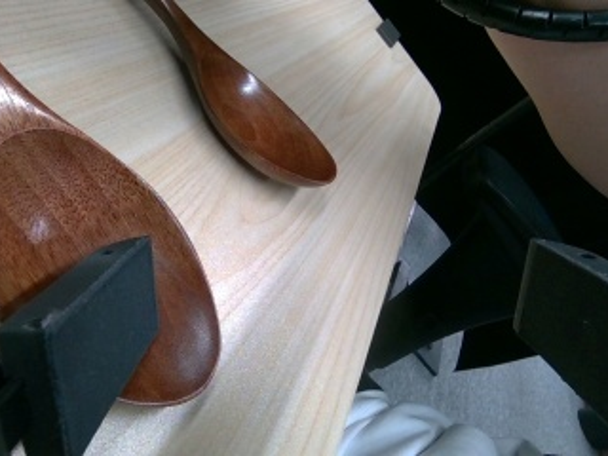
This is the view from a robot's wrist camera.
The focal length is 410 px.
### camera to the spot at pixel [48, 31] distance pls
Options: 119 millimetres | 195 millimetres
119 millimetres

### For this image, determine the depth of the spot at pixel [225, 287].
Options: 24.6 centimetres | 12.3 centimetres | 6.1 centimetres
12.3 centimetres

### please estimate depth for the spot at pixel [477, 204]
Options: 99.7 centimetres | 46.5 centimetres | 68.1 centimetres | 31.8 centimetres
31.8 centimetres

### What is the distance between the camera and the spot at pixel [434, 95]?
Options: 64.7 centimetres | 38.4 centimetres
38.4 centimetres

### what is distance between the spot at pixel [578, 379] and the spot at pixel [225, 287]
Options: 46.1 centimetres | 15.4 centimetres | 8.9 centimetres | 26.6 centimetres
8.9 centimetres

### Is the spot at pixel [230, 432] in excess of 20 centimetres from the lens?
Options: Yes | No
No

